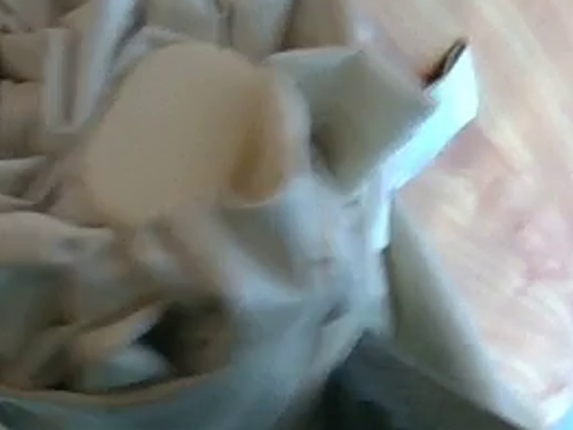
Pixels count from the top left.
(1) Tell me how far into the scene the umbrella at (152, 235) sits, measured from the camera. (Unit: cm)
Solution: 9.6 centimeters.
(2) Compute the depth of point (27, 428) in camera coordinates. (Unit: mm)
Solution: 101 millimeters.
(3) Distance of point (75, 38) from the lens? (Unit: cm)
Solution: 10.5 centimeters.
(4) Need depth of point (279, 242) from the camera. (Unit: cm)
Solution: 9.8 centimeters.
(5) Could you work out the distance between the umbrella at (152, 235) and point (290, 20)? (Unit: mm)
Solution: 36 millimeters.
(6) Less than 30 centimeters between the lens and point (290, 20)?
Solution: Yes.
